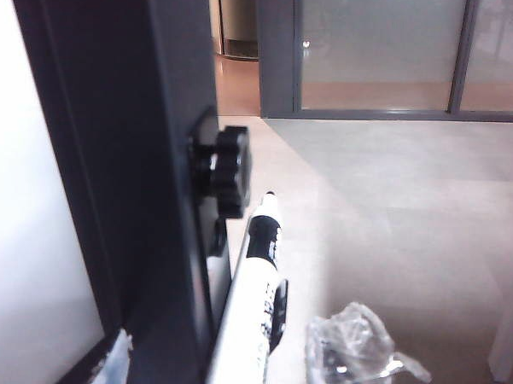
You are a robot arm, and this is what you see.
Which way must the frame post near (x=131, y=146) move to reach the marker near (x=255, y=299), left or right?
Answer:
Right.
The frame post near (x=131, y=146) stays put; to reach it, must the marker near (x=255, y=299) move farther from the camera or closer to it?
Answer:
Closer.
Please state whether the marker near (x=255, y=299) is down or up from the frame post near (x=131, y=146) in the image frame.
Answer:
Down.
